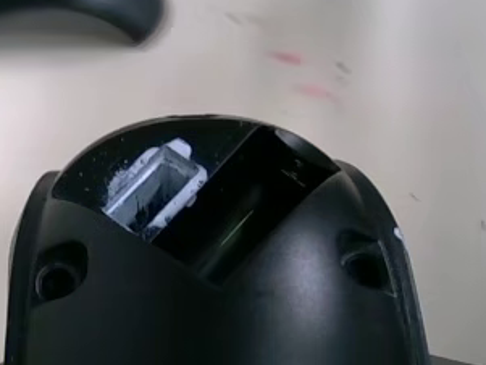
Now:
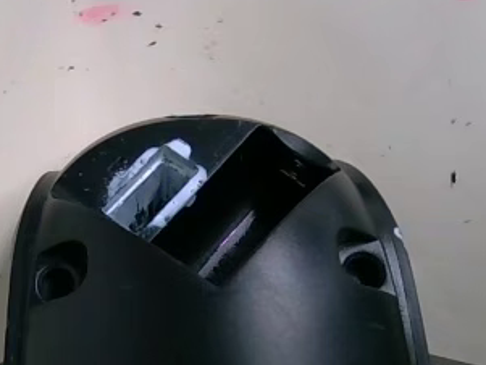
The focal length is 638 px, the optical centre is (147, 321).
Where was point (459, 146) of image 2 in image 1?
out of view
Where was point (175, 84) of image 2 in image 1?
[344, 139]
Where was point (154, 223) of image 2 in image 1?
moved
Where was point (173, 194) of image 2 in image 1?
moved
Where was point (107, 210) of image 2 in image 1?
on the gripper
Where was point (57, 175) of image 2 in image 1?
on the gripper
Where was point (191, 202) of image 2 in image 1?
moved
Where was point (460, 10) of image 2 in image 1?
out of view
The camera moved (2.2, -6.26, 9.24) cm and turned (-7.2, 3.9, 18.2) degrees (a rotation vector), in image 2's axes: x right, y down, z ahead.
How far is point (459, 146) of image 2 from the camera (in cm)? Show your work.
In image 1: out of view, so can't triangulate
Estimated depth: about 11.9 cm
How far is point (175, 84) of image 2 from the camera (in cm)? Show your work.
In image 1: (344, 139)
Lens distortion: small
Without the rotation = (344, 139) rotated by (7.2, -3.9, -18.2) degrees = (225, 5)
Parallax in y = 5 - 84 = -79 px
Pixels from centre = 5 - 321 = -316 px
Depth = (focal length * move down - pixels from centre * move ahead) / parallax = (638 * (-6.26) - (-316) * 9.24) / (-79) = (-3993.88 - (-2919.84)) / (-79) = -1074.04 / (-79) = 13.6 cm
